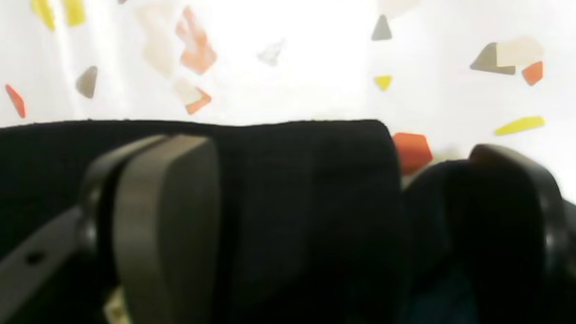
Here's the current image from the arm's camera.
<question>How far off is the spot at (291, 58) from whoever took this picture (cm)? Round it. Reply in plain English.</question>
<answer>The spot at (291, 58) lies at roughly 14 centimeters from the camera.</answer>
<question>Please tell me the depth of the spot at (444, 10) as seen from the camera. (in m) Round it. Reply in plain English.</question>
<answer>The spot at (444, 10) sits 0.14 meters from the camera.</answer>
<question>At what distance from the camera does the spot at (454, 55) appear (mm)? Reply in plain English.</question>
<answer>The spot at (454, 55) sits 137 millimeters from the camera.</answer>
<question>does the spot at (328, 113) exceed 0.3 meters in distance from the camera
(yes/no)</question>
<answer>No</answer>
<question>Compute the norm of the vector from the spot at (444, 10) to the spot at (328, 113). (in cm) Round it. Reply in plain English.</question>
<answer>The segment joining the spot at (444, 10) and the spot at (328, 113) has a length of 4 centimeters.</answer>
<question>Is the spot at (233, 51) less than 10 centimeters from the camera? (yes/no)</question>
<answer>No</answer>
